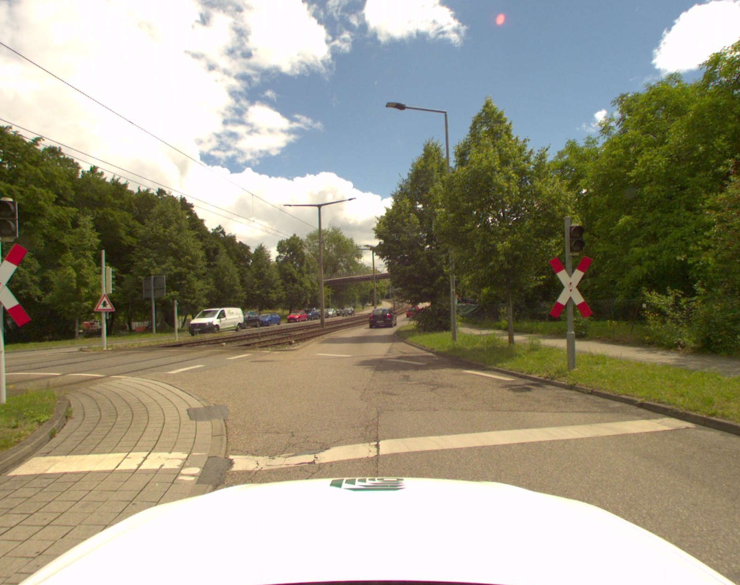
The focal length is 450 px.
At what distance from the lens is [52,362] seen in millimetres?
14574

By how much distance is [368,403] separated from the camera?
732 centimetres

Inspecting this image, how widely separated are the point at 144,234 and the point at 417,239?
24.3 m

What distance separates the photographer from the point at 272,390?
837 centimetres

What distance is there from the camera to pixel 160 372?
11.0 metres

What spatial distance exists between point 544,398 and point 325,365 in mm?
5889

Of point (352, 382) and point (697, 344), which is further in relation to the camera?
point (697, 344)

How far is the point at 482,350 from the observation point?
42.8ft

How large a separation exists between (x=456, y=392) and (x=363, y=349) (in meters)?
8.49

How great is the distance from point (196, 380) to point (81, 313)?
2148 centimetres

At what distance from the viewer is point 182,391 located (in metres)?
8.07

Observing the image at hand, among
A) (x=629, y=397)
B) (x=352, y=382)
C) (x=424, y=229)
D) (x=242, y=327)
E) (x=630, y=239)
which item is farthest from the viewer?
(x=242, y=327)

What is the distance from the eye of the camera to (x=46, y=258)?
113 ft

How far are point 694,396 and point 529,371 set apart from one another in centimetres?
348

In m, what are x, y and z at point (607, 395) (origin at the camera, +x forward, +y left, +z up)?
(7.49, -3.91, -1.69)

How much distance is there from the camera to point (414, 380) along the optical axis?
9145 mm

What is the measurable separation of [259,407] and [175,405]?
1294 millimetres

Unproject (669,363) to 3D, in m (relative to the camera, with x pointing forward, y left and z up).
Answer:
(8.72, -5.71, -1.34)

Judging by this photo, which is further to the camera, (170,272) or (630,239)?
(170,272)

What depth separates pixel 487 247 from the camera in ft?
41.5

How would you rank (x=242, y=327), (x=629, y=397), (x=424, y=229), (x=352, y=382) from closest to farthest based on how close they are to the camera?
(x=629, y=397)
(x=352, y=382)
(x=424, y=229)
(x=242, y=327)

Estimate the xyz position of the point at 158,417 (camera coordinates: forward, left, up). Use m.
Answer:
(6.15, 2.93, -1.71)
